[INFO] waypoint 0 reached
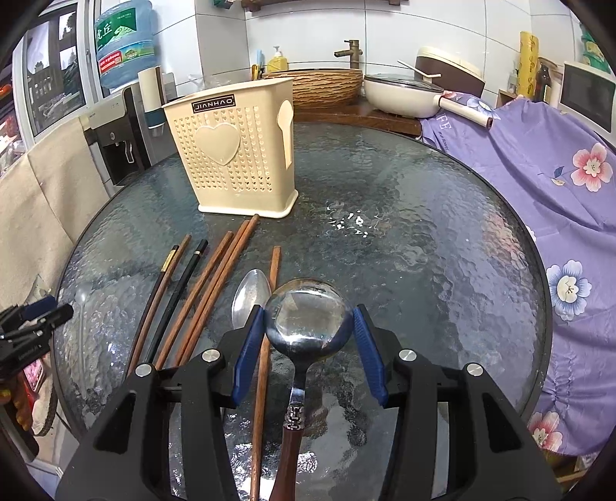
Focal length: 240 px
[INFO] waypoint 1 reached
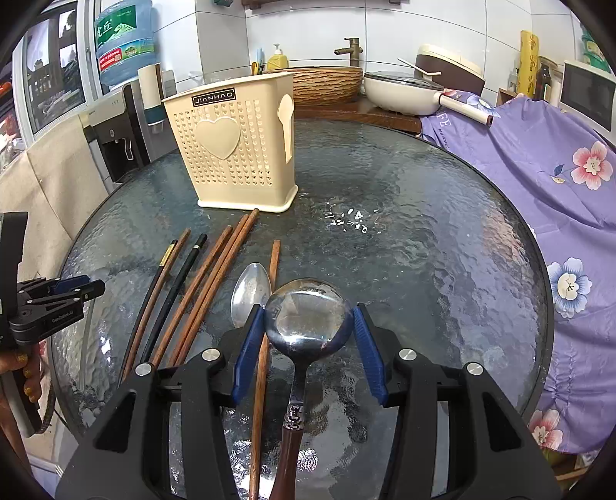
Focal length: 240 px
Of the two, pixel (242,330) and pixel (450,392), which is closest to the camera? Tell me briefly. Pixel (450,392) is closer.
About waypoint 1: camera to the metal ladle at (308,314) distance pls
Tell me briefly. That's 11.1 cm.
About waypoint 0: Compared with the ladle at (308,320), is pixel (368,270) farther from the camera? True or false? True.
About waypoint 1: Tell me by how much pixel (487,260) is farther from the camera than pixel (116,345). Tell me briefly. The gap is 5.3 cm.
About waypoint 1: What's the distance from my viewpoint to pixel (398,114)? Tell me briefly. Roughly 64.5 cm.
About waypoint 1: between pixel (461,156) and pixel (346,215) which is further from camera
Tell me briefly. Pixel (461,156), it's more distant.
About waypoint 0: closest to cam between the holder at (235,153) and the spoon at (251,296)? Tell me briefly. That would be the spoon.
